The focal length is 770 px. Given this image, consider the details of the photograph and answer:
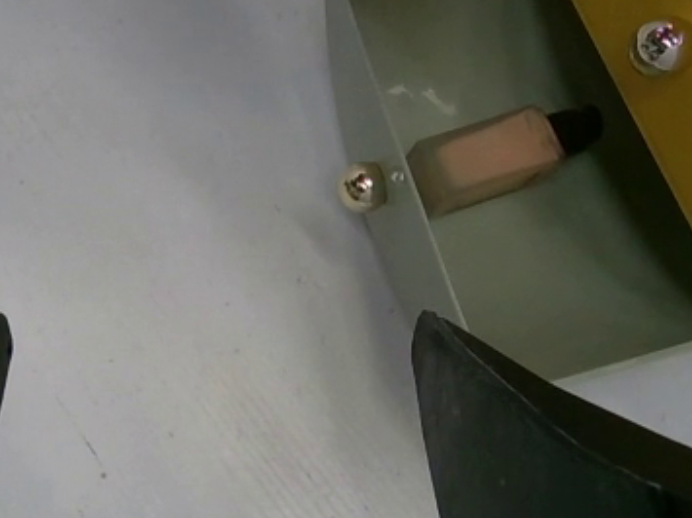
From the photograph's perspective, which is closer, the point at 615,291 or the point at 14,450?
the point at 14,450

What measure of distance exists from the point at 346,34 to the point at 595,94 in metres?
0.147

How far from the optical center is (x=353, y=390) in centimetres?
36.9

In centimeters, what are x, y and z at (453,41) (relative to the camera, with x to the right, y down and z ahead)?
(5.4, -11.3, 40.6)

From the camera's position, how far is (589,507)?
82 millimetres

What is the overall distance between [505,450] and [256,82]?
1.125ft

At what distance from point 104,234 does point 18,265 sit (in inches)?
1.76

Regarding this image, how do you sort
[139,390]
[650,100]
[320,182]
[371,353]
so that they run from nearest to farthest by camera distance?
1. [650,100]
2. [139,390]
3. [371,353]
4. [320,182]

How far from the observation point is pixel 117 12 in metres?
0.417

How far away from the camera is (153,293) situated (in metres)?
0.366

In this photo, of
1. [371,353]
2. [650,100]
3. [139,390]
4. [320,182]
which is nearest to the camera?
[650,100]

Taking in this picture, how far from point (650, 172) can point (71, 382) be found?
0.304m

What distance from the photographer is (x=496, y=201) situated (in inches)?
16.46

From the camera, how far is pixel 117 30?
41.3cm

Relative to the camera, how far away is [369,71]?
323 mm

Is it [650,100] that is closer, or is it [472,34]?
[650,100]

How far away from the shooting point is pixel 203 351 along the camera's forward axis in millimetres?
361

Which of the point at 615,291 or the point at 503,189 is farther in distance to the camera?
the point at 615,291

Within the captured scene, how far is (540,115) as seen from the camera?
1.247 feet

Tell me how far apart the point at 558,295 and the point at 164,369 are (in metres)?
0.202

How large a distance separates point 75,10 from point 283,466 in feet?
0.897

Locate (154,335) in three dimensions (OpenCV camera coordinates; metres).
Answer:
(-0.092, 0.037, 0.359)

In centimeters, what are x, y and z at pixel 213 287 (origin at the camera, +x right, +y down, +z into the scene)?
(-6.6, 1.4, 37.3)
